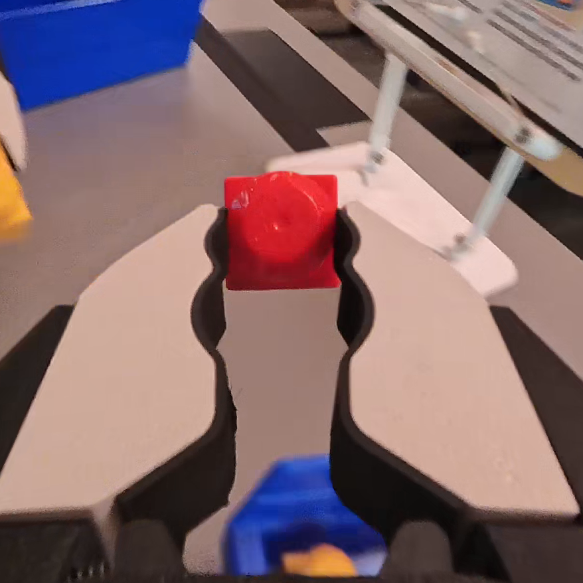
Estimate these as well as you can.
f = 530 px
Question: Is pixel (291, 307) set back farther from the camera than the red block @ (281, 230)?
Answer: Yes.

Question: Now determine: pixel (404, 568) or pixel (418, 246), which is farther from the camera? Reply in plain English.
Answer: Of the pair pixel (404, 568) and pixel (418, 246), the one farther out is pixel (418, 246).

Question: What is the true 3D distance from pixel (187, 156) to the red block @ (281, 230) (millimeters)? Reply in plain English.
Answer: Between pixel (187, 156) and the red block @ (281, 230), the distance is 423 mm.

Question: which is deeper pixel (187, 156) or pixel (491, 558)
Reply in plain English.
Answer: When pixel (187, 156) and pixel (491, 558) are compared by camera distance, the farther is pixel (187, 156).

